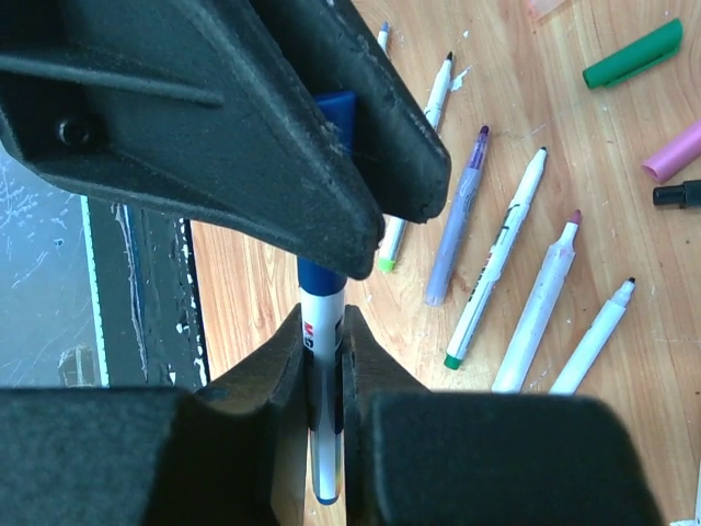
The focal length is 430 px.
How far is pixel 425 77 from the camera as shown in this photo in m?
0.259

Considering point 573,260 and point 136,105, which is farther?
point 573,260

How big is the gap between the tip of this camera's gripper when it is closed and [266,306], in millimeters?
171

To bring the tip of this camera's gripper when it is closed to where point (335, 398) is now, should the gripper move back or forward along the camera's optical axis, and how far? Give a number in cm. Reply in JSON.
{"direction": "back", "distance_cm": 3.6}

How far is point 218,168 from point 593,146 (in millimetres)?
211

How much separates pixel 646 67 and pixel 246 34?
0.224 metres

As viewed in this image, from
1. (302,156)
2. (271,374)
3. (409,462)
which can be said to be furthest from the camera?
(271,374)

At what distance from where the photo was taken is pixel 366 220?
6.4 centimetres

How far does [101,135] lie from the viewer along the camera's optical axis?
0.093 meters

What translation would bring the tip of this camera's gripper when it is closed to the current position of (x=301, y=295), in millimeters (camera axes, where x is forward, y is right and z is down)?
(-52, -4, -12)

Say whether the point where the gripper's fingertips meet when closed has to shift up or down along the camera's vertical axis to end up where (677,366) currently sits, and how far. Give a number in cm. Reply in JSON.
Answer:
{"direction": "down", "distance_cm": 3.1}

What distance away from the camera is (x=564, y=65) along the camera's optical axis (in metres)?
0.225

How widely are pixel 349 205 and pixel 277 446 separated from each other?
1.59 inches

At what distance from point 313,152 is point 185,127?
0.094 ft

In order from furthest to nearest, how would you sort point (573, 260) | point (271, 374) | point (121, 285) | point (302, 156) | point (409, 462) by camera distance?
point (121, 285)
point (573, 260)
point (271, 374)
point (302, 156)
point (409, 462)

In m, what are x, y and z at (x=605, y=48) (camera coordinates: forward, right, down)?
(0.216, 0.132, -0.108)

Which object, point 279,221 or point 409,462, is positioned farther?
point 279,221

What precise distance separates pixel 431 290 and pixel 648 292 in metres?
0.107

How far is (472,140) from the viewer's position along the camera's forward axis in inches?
9.69

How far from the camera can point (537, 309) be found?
219 mm

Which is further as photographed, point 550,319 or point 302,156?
point 550,319

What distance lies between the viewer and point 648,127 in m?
0.207

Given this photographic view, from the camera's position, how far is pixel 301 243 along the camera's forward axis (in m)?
0.073

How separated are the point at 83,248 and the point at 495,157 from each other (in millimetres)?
378

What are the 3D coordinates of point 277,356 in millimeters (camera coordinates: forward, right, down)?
(97, -16, 22)

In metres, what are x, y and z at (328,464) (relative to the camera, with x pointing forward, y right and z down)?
(0.126, -0.006, 0.061)

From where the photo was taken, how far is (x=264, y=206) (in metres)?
0.075
